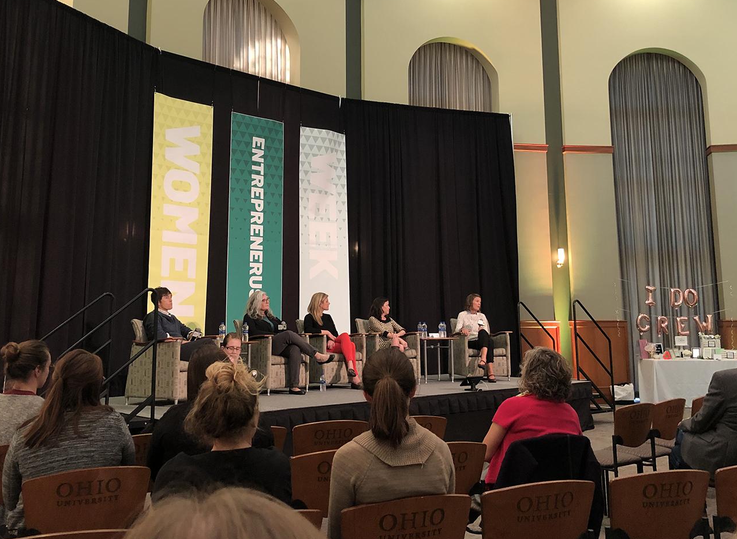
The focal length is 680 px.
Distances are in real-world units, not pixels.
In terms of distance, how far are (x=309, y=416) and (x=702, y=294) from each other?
7172 millimetres

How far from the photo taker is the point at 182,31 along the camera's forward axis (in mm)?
7555

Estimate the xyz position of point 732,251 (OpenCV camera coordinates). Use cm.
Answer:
(524, -26, 974)

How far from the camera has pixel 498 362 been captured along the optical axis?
26.5 feet

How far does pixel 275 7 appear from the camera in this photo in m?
8.52

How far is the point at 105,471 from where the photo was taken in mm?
2156

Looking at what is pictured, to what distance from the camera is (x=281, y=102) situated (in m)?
8.14

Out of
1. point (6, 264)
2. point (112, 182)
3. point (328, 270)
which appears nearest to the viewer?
point (6, 264)

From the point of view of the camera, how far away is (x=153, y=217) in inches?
271

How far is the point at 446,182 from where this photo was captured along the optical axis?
9.31 meters

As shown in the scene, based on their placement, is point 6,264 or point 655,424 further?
point 6,264

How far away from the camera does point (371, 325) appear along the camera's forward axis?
737 cm

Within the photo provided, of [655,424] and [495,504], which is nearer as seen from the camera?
[495,504]

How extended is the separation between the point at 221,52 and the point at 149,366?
4.25 metres

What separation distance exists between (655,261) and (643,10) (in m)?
3.80

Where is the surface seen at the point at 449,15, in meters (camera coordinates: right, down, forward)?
(1.17, -3.68, 9.76)

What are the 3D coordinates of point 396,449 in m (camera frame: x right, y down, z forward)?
(0.08, 0.54, 2.01)

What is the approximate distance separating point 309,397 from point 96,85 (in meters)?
3.54

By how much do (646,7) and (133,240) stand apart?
826cm

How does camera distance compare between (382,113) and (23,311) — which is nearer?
(23,311)

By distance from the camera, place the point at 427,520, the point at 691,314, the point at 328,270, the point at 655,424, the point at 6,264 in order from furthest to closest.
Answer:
the point at 691,314, the point at 328,270, the point at 6,264, the point at 655,424, the point at 427,520

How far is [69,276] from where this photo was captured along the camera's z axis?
599cm

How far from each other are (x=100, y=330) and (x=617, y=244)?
23.5 feet
